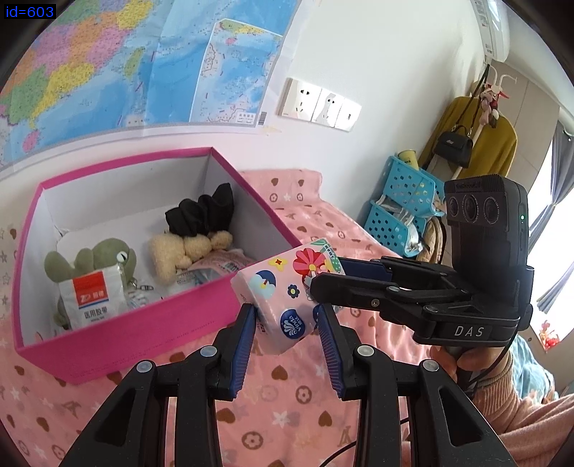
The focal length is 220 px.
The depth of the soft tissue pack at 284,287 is 4.8 inches.
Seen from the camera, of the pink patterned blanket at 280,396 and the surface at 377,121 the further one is the surface at 377,121.
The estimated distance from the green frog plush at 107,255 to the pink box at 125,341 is 4.0 inches.
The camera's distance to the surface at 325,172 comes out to 23.5 inches.
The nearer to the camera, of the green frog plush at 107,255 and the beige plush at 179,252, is the green frog plush.
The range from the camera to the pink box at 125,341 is 5.3 inches.
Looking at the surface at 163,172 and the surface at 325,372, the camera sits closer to the surface at 325,372.
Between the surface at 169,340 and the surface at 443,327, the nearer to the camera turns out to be the surface at 443,327.
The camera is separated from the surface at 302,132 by 17.5 inches.
